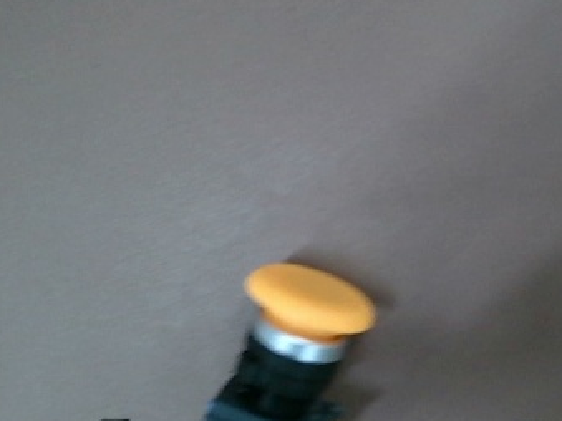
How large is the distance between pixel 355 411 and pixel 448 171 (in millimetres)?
86

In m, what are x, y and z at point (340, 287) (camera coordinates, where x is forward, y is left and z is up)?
(0.195, -0.018, -0.023)

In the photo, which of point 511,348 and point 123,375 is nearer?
point 511,348

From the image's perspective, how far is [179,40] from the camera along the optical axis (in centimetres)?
22.2

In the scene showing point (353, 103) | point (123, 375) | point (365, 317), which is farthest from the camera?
point (123, 375)

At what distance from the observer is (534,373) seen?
19.9 cm

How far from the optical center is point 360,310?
18.9 cm

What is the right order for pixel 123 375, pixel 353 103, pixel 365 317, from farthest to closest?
pixel 123 375
pixel 353 103
pixel 365 317

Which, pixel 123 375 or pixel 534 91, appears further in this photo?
pixel 123 375

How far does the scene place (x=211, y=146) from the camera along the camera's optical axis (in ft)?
0.73

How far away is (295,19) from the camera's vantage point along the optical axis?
0.696 feet

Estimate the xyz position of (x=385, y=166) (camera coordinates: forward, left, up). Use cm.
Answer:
(20.7, -3.4, 1.4)

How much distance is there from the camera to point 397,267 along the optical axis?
8.20 inches

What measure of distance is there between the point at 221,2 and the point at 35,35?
6.8 cm

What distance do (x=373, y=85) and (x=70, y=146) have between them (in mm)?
108

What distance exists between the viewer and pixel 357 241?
0.21 metres

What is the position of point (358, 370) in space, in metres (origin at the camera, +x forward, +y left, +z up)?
(0.213, -0.026, -0.053)

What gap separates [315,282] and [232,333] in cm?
4.4

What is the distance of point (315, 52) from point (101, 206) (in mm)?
91

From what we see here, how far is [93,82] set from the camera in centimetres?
23.1

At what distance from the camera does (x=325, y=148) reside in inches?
8.34

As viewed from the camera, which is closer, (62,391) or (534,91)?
(534,91)

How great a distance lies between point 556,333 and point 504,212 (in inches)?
1.67
